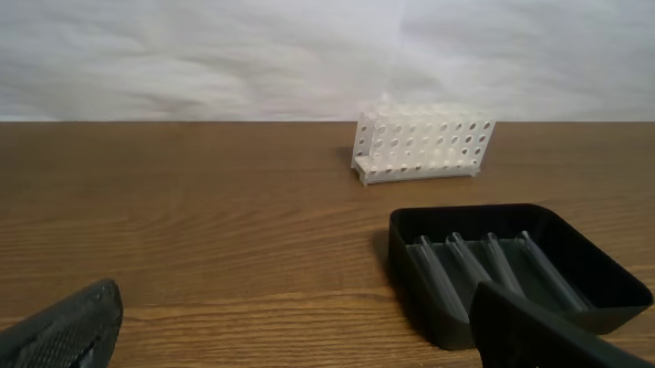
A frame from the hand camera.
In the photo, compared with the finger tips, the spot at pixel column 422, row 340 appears lower.
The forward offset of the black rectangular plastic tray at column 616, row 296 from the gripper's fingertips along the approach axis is 16.2 cm.
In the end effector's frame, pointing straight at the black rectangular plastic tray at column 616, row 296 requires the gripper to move down.
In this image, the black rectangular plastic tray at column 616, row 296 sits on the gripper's right.
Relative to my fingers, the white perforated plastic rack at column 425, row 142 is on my right.
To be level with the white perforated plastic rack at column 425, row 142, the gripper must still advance 37.6 cm.
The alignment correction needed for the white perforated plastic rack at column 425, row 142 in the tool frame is 16.3 cm right and 10.2 cm down.
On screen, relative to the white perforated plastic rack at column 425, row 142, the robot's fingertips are lower.
